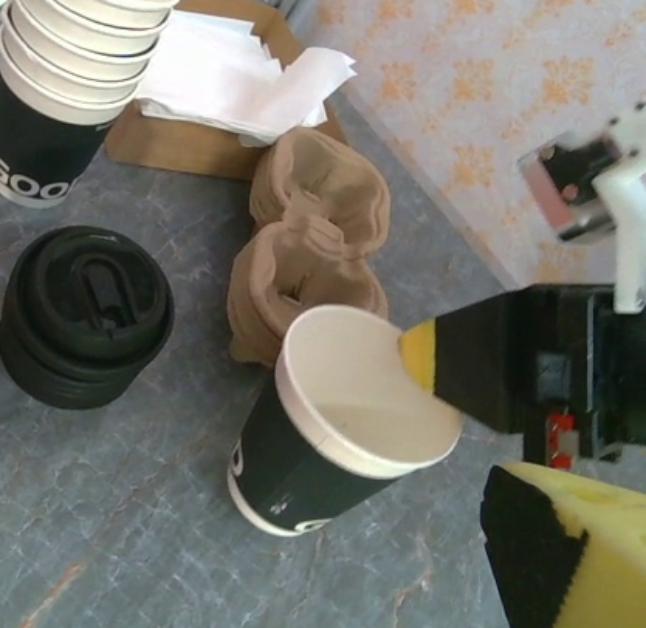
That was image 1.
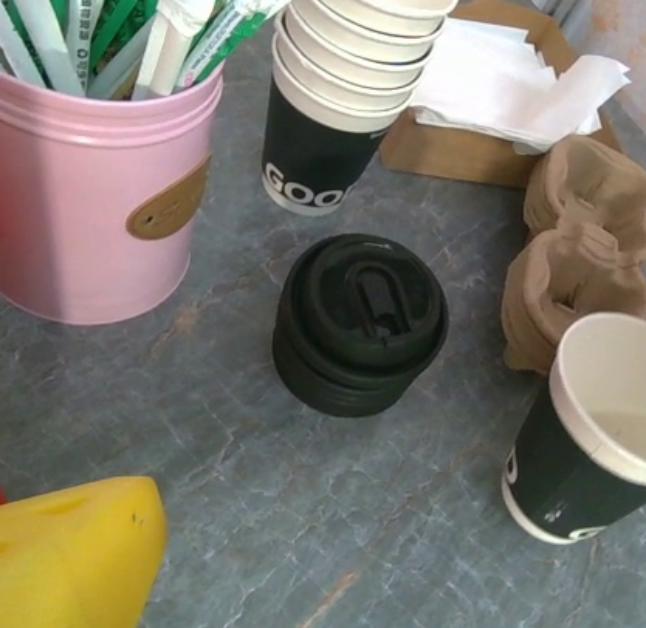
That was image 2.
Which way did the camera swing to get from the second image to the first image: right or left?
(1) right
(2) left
1
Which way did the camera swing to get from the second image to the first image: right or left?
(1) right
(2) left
1
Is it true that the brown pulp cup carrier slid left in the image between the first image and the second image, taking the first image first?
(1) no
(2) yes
1
